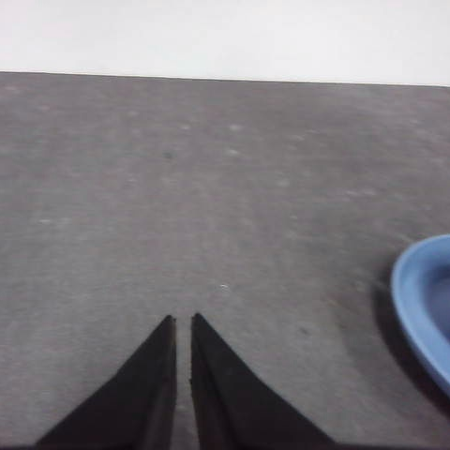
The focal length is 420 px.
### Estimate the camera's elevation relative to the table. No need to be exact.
The camera is at 0.22 m.

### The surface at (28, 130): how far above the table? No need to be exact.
It's 0.00 m up.

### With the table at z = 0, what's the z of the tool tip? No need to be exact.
The tips are 0.12 m up.

